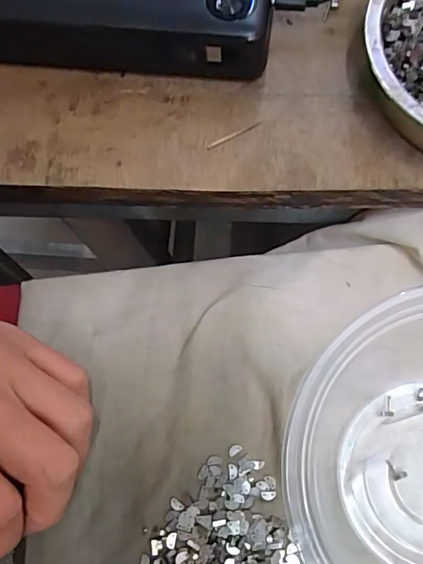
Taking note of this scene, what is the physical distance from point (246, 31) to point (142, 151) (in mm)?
71

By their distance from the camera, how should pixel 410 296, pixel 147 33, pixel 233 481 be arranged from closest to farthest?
pixel 410 296 < pixel 233 481 < pixel 147 33

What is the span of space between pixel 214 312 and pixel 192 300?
14 millimetres

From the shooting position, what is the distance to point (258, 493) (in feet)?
0.624

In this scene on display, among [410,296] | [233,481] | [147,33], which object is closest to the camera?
[410,296]

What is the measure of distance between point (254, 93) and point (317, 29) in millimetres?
53

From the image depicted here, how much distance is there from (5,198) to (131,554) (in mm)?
182

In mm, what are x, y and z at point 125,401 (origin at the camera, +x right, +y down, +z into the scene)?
(-39, 57, 215)

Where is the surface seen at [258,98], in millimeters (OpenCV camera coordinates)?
(25, -87, 246)

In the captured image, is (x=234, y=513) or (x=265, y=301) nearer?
(x=234, y=513)

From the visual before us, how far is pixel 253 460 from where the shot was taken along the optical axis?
0.196m

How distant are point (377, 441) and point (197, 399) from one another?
0.086 metres

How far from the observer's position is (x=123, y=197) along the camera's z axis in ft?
0.792

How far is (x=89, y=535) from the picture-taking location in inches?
7.65

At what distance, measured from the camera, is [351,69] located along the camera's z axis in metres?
0.246

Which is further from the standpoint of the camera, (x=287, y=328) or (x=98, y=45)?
(x=98, y=45)

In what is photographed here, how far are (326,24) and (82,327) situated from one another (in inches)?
7.85

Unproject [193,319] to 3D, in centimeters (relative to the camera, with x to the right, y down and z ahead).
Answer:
(-0.8, 2.0, 23.2)

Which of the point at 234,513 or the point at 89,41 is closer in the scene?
the point at 234,513

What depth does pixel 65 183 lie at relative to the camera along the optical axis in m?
0.241

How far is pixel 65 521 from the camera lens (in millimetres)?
198

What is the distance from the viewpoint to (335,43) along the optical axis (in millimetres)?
258

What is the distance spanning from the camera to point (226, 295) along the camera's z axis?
23.7 cm
